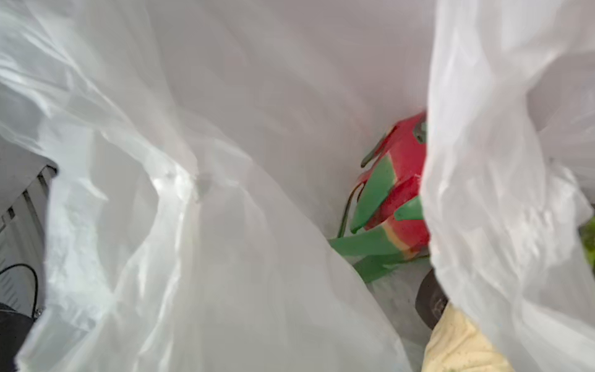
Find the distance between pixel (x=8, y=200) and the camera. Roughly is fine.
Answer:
65cm from the camera.
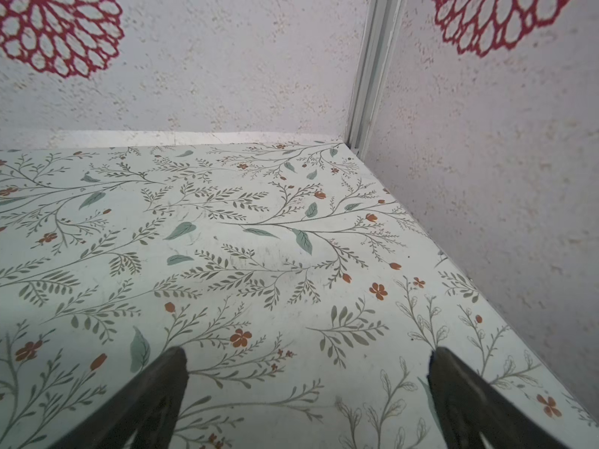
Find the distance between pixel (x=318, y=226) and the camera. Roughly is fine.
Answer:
30cm from the camera.
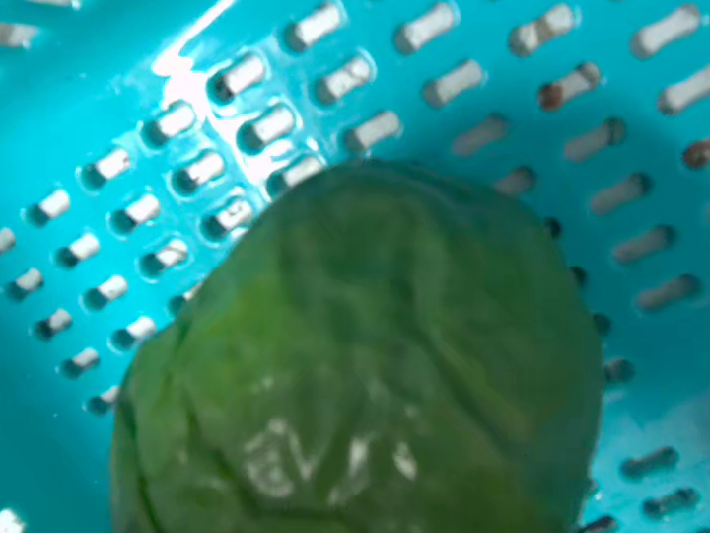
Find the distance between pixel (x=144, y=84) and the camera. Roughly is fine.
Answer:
11cm from the camera.
